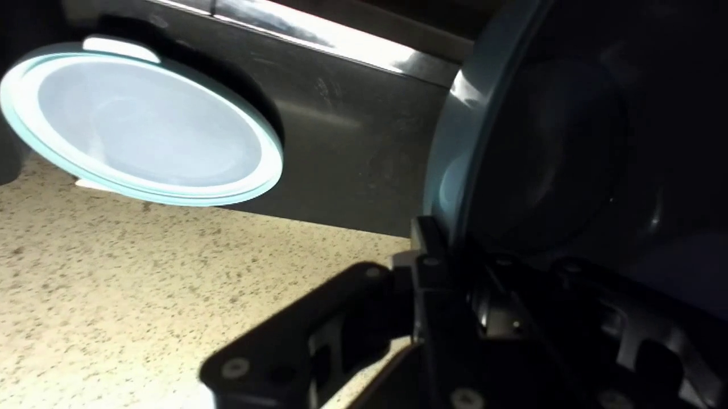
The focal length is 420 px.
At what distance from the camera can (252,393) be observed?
0.081 metres

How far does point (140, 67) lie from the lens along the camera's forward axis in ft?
0.972

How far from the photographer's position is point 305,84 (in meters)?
0.325

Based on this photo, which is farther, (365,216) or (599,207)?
(365,216)

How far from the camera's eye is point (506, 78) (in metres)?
0.117

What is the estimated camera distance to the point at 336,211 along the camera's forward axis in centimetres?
53.0

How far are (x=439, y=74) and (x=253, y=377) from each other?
27.9 centimetres

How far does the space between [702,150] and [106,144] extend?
452 millimetres

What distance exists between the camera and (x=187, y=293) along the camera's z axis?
504 mm

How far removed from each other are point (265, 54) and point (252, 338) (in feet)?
0.823

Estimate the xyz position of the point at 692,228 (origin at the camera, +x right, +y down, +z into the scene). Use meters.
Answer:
(0.171, 0.012, 0.219)

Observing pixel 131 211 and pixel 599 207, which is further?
pixel 131 211

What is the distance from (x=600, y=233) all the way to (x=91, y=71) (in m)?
0.358

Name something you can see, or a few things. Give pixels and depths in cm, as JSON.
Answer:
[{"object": "pale-blue plate-like lid", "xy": [148, 125], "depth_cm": 36.8}]

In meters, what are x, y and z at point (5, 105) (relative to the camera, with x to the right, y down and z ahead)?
(-0.279, -0.077, 0.323)

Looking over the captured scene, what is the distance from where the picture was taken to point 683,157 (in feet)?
0.693

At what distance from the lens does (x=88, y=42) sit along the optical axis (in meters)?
0.271

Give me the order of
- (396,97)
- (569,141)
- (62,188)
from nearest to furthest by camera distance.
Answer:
1. (569,141)
2. (396,97)
3. (62,188)
